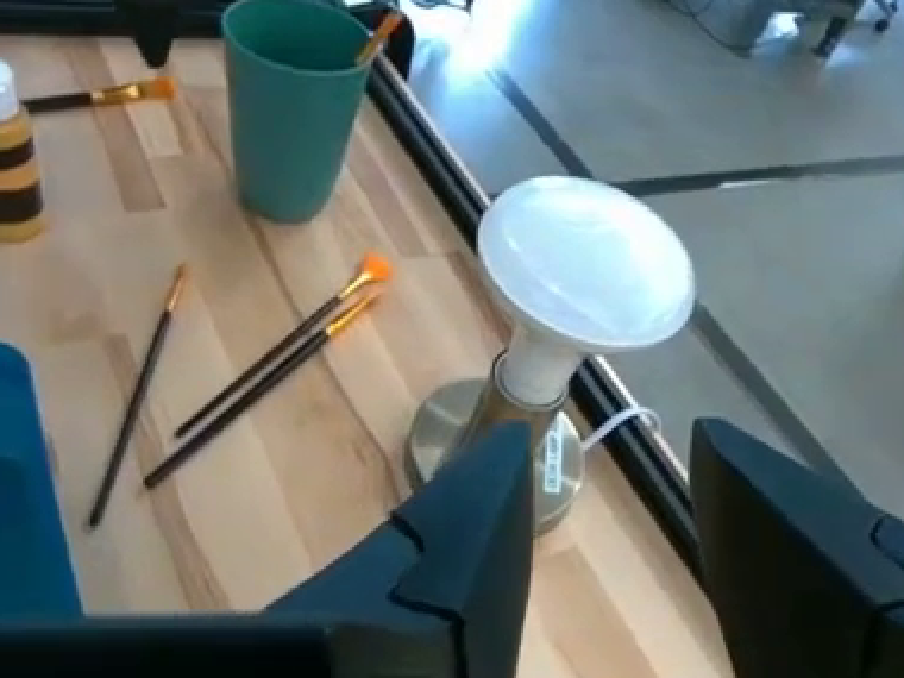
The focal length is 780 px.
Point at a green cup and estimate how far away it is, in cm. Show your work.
Pixel: (298, 79)
Edges: (232, 112), (358, 103)
Span in the image = √((358 − 232)² + (112 − 103)²) = 126 px
True span ≈ 7.3 cm
Distance from the camera = focal length × true span / span in the image = 780 × 7.3 / 126 = 45.2 cm
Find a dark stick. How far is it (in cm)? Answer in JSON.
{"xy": [165, 319], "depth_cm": 42.9}
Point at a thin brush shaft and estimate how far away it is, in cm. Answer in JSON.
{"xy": [308, 348], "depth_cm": 44.7}
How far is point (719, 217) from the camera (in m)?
2.35
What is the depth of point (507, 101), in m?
2.45
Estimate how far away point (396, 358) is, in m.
0.47
